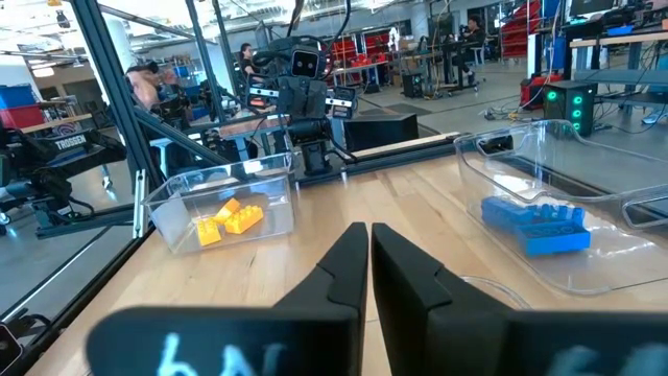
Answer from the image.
<question>For the log: distance between the blue blocks at (534, 226) and the orange-yellow blocks at (231, 220)?
[1] 11.2 in [2] 7.6 in [3] 24.3 in [4] 16.5 in</question>
<answer>4</answer>
<question>What's the end-to-end length of the blue blocks at (534, 226)?
[1] 15.6 in [2] 8.6 in [3] 2.6 in [4] 4.7 in</question>
<answer>4</answer>
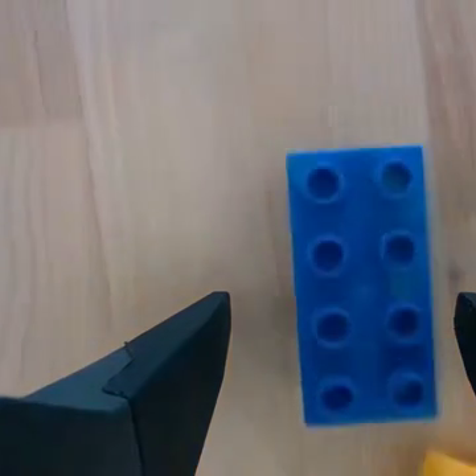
<question>What's the end-to-end length of the blue block at (365, 283)?
[1] 1.3 in [2] 2.5 in</question>
<answer>2</answer>
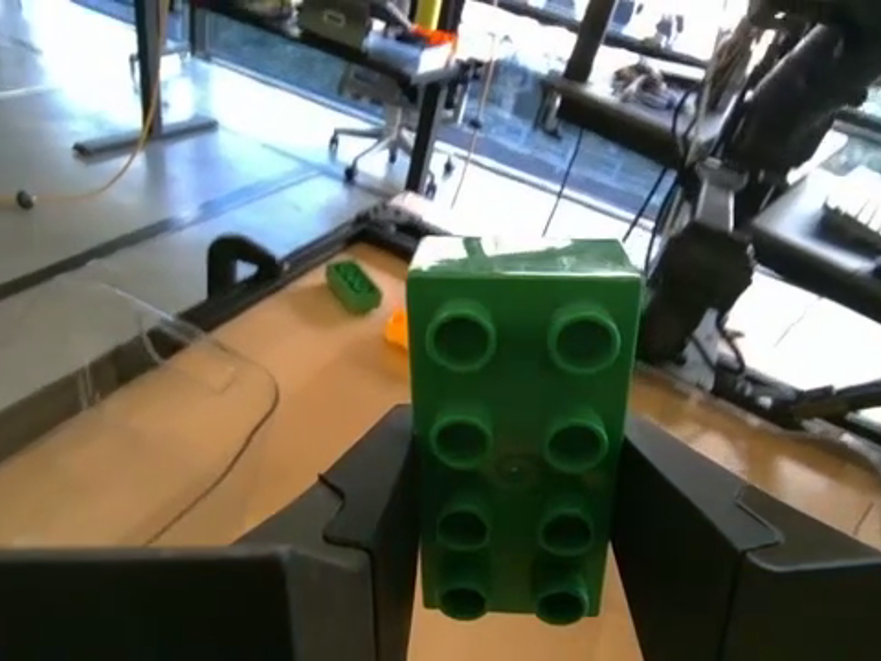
<question>What's the end-to-end length of the green block at (527, 423)?
[1] 8.2 in [2] 4.5 in [3] 2.5 in</question>
<answer>3</answer>
